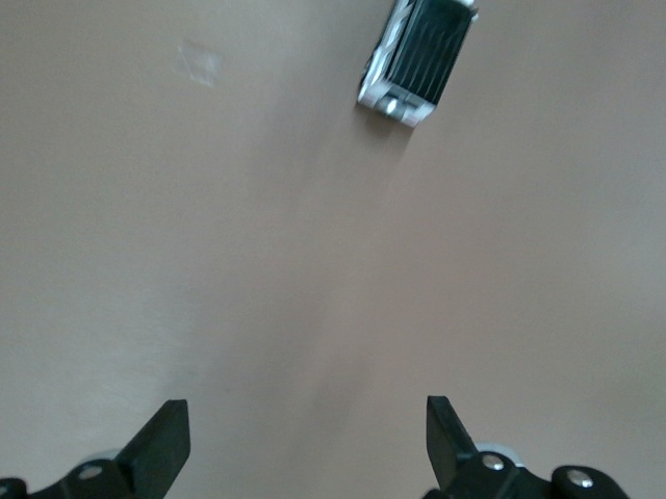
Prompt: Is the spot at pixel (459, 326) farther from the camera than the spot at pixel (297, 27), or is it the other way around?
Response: the spot at pixel (459, 326)

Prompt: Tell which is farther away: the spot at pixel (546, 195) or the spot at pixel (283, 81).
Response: the spot at pixel (546, 195)

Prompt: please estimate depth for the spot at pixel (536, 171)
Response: 35.1 centimeters

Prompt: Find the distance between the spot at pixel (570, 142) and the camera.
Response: 35.3 centimeters

